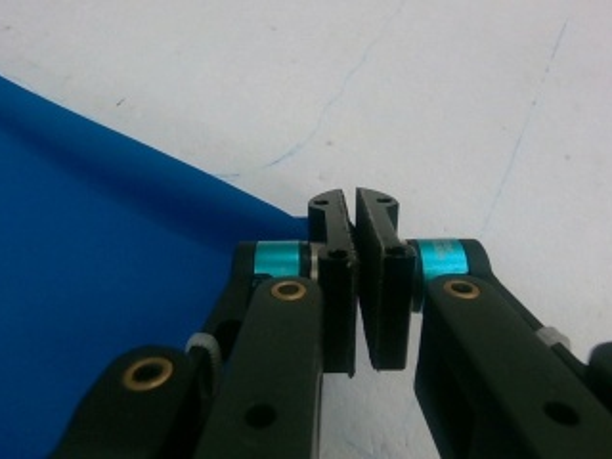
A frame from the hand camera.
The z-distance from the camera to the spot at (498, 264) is 5.3 in.
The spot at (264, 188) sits 5.9 in from the camera.
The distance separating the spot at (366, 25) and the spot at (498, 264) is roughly 4.9 in.
